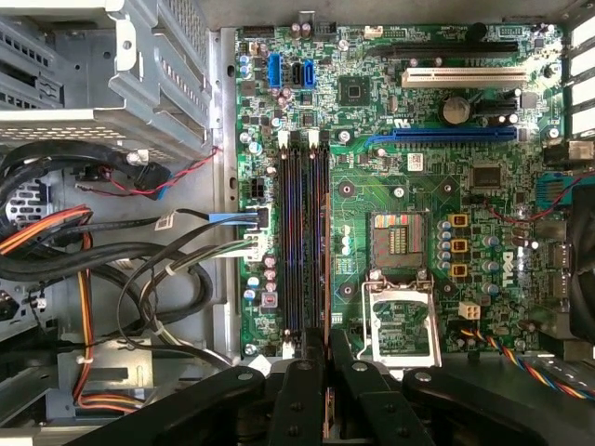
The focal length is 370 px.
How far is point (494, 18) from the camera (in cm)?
26.5
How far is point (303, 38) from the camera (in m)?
0.266
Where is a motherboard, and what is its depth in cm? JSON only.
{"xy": [402, 149], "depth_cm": 27.2}
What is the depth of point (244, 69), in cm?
26.3
